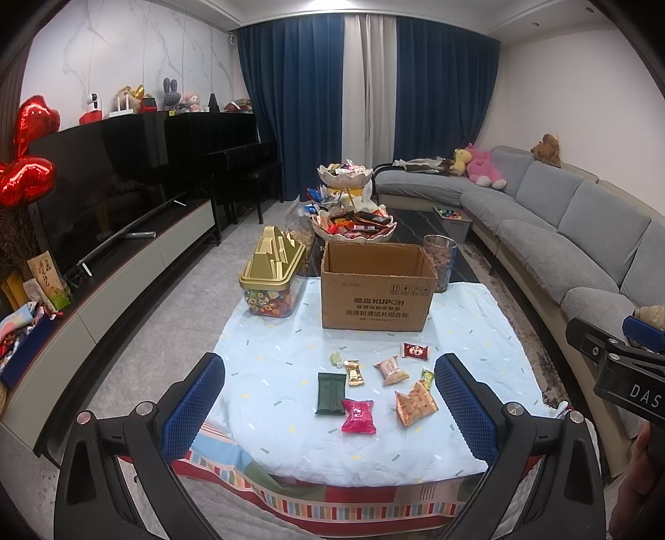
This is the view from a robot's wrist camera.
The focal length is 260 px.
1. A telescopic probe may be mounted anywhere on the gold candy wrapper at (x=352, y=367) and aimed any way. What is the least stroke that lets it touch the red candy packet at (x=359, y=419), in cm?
~4 centimeters
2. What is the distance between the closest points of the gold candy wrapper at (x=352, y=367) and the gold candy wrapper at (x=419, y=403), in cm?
~7 centimeters
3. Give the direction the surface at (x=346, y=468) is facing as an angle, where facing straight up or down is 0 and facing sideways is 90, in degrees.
~0°
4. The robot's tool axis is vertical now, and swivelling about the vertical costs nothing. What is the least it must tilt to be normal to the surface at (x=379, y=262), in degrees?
~88°
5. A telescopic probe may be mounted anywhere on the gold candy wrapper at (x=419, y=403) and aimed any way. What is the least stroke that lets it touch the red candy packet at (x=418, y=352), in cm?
~8 centimeters
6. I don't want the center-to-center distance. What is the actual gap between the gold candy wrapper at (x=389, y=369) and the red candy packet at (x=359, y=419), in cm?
~4 centimeters
